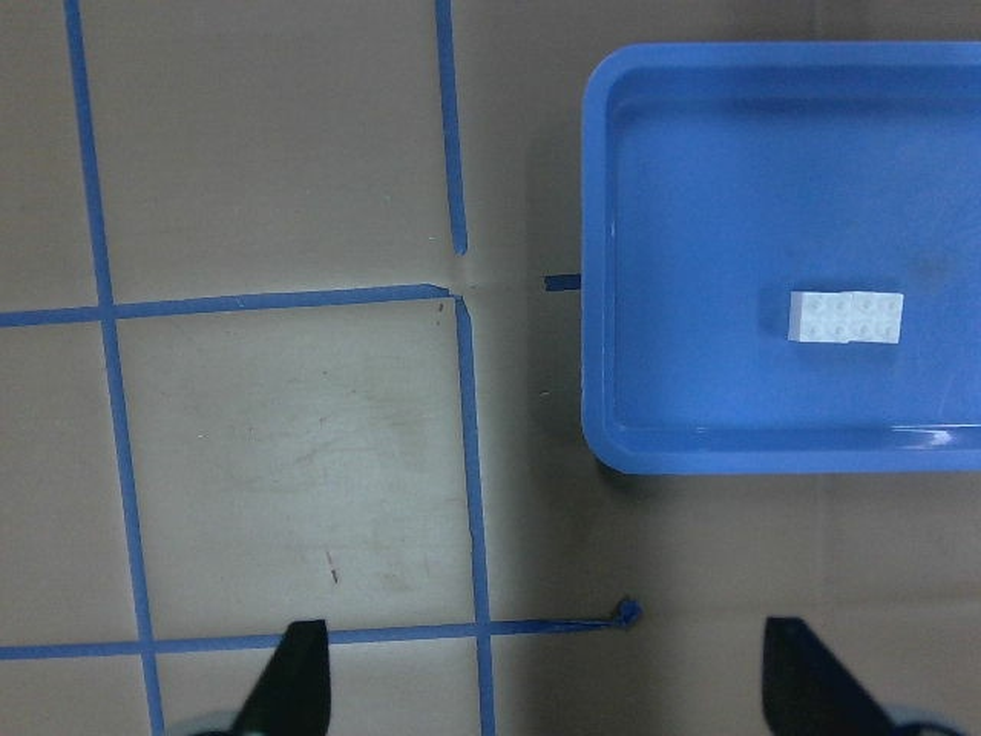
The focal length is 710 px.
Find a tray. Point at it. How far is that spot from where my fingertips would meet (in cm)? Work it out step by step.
Where the fingertips would meet: pixel (549, 626), depth ~ 16.0 cm
Tray: pixel (757, 172), depth ~ 46.3 cm
Forward = object depth - fingertip depth = 46.3 - 16.0 = 30.3 cm
Right of the fingertips ~ 15.9 cm
Down from the fingertips ~ -18.7 cm
Total distance = sqrt(forward**2 + right**2 + down**2) = sqrt(30.3**2 + 15.9**2 + (-18.7)**2) = 39.0 cm
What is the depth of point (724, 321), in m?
0.474
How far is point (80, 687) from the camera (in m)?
0.511
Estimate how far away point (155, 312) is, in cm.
47.9
